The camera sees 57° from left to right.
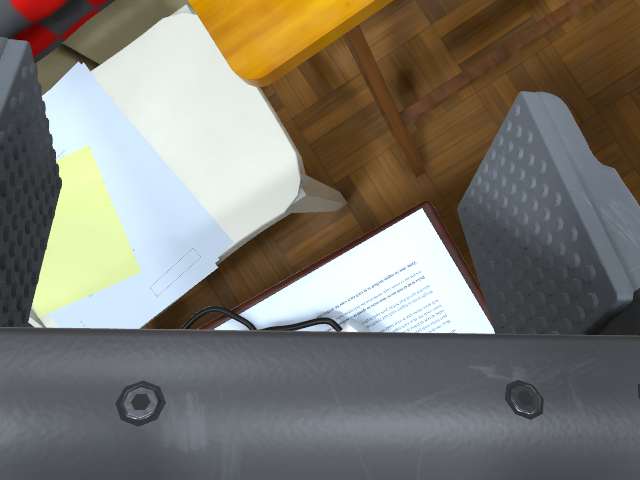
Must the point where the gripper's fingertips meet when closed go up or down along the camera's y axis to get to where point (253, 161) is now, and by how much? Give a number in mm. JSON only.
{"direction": "up", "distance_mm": 71}

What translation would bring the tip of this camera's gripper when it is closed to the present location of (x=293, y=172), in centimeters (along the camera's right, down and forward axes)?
(-2.3, -5.7, 56.8)

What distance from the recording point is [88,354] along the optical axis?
0.063 m

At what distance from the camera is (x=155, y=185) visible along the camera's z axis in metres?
0.719

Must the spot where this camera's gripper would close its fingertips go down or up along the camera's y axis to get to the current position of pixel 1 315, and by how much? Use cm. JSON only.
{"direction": "down", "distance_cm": 3.4}

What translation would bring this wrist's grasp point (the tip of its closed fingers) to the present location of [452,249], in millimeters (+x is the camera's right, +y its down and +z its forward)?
(119, 30, 368)

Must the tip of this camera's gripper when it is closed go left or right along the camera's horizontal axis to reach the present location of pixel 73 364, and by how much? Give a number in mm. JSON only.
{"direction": "left", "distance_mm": 18}

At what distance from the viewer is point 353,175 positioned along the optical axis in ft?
3.516

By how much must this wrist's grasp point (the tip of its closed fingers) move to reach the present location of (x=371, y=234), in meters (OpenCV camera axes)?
(0.052, 0.017, 0.377)

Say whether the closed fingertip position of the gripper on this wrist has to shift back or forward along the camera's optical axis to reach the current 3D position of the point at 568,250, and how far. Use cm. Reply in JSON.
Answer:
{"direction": "back", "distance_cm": 2.4}

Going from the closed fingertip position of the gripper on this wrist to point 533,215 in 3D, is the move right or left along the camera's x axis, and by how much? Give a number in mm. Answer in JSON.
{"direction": "right", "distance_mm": 50}

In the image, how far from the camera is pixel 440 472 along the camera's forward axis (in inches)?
2.45

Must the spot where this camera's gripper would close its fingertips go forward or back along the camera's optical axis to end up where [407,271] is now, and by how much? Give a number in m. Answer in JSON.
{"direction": "forward", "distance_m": 0.372}

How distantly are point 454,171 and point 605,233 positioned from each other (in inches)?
38.30

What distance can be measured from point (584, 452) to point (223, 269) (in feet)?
3.482

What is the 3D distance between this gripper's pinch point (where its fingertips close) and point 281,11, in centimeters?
22.4

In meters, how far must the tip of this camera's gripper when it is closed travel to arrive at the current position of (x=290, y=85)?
0.992

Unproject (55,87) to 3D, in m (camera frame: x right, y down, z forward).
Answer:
(-0.328, -0.189, 0.735)

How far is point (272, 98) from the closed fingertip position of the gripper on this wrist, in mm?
993

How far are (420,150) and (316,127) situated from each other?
0.631ft
